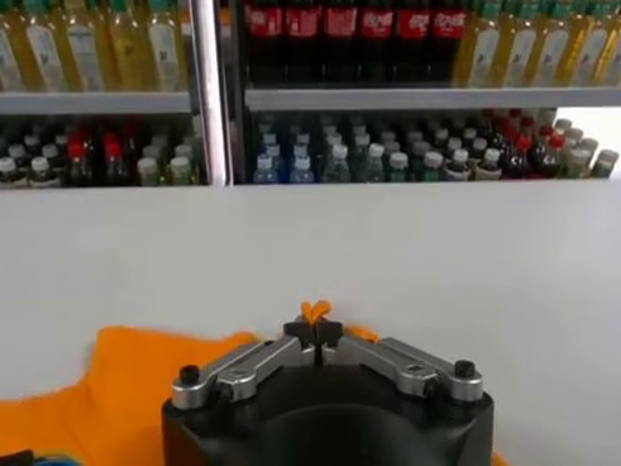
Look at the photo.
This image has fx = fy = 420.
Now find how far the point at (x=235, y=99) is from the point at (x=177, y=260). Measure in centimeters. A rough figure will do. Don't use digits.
fifty-six centimetres
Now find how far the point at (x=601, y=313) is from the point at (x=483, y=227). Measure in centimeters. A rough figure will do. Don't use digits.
ten centimetres
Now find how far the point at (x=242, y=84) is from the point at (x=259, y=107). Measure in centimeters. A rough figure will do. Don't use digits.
six centimetres
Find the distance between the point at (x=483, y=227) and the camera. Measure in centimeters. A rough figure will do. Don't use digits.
thirty-two centimetres
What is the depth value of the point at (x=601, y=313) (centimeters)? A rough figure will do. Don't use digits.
twenty-five centimetres
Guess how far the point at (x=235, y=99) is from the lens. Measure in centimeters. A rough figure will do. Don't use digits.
seventy-seven centimetres
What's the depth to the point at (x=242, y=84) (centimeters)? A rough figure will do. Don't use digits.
seventy-nine centimetres
